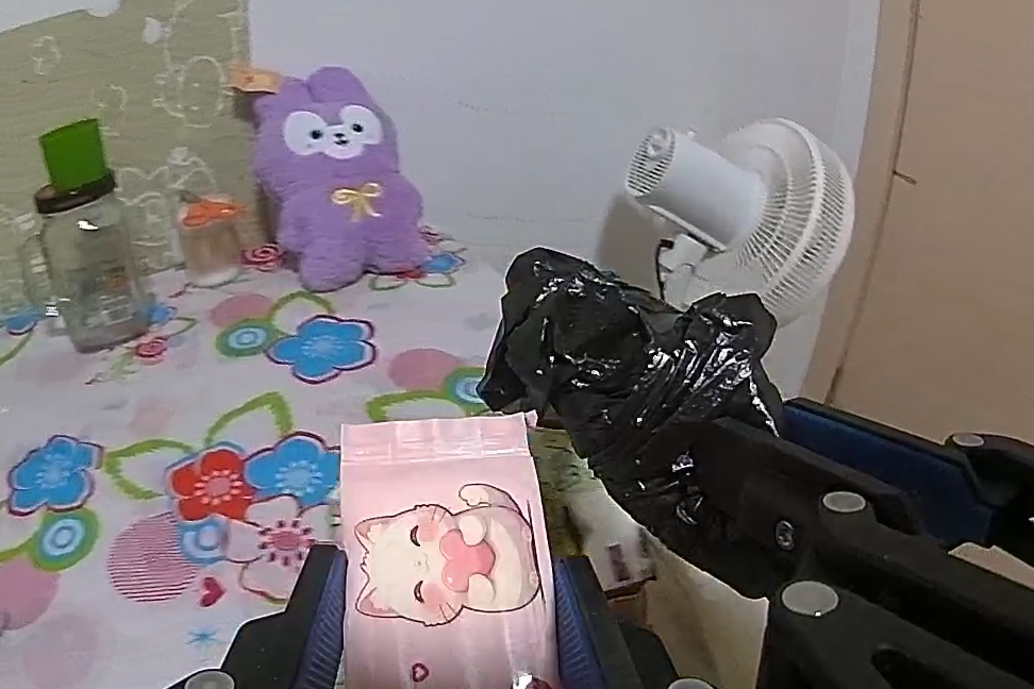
(1) For my lab report, what is the width of the purple plush bunny @ (328,165)?
A: 25.1 cm
B: 11.6 cm
Solution: B: 11.6 cm
(2) Which of the purple plush bunny @ (328,165) and the green lid @ (73,155) is at the greater distance from the camera?
A: the purple plush bunny
B: the green lid
Solution: A: the purple plush bunny
(3) Can you estimate how far the purple plush bunny @ (328,165) is from the green lid @ (73,155)?
A: 46.7 cm
B: 22.0 cm
Solution: B: 22.0 cm
